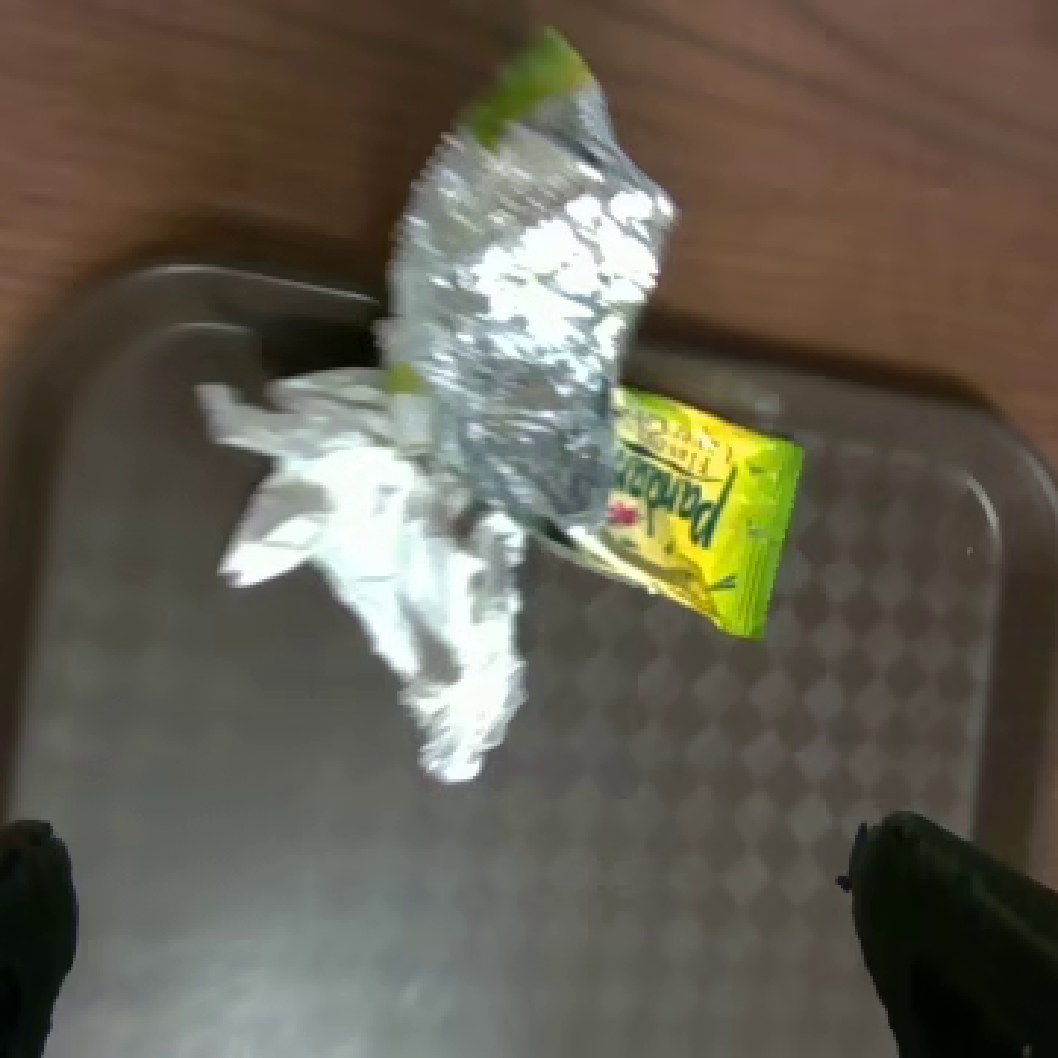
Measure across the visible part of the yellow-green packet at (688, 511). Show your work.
True size: about 5.0 cm
Edge pixels: (664, 592), (716, 417)
Apparent size = sqrt((716 - 664)^2 + (592 - 417)^2) = 183 px
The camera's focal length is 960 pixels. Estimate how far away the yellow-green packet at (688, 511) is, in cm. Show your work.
Depth = focal length * true size / apparent size = 960 * 5.0 / 183 = 26.2 cm
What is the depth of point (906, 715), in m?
0.285
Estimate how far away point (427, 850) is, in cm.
25.1
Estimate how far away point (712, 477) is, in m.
0.259
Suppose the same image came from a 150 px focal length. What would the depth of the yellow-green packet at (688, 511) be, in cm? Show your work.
Depth = focal length * true size / apparent size = 150 * 5.0 / 183 = 4.1 cm
